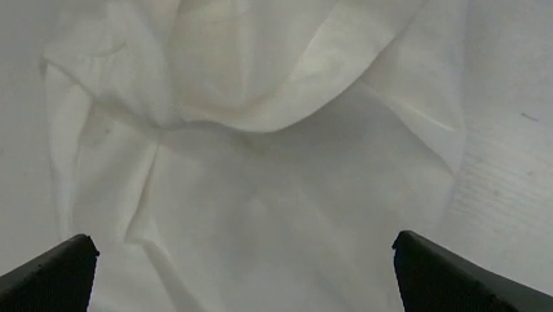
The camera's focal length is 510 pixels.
| end effector to the plain white crinkly skirt axial | 4.0 inches |
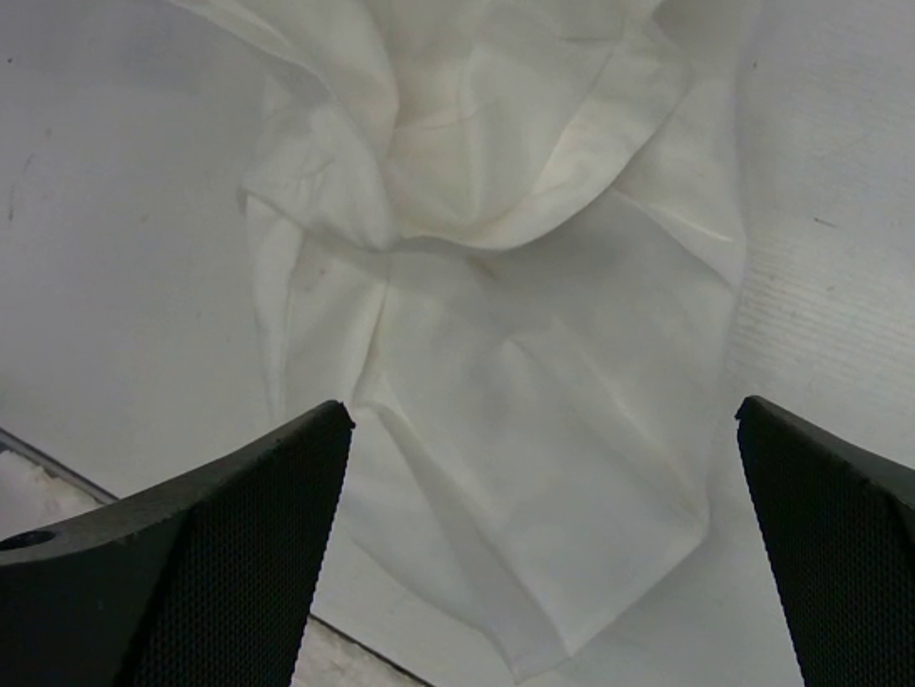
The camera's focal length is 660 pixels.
| end effector to the plain white crinkly skirt axial | 3.8 inches |
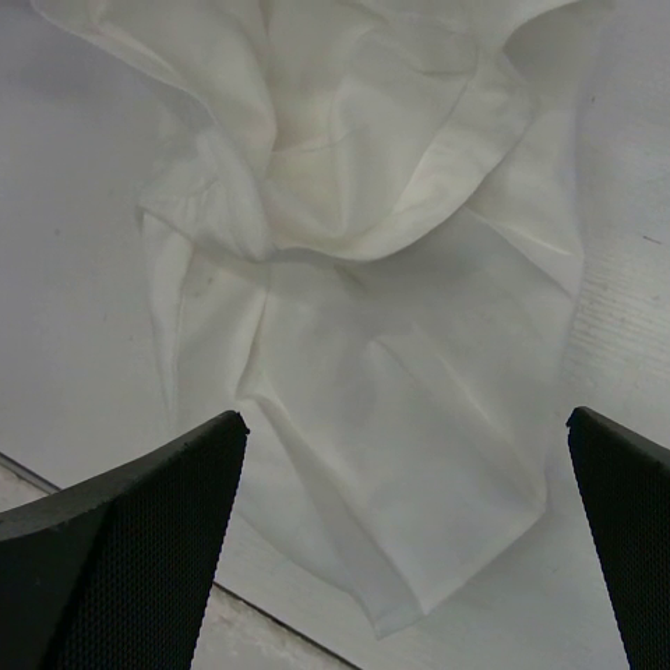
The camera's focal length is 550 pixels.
| end effector to the plain white crinkly skirt axial | 3.4 inches |
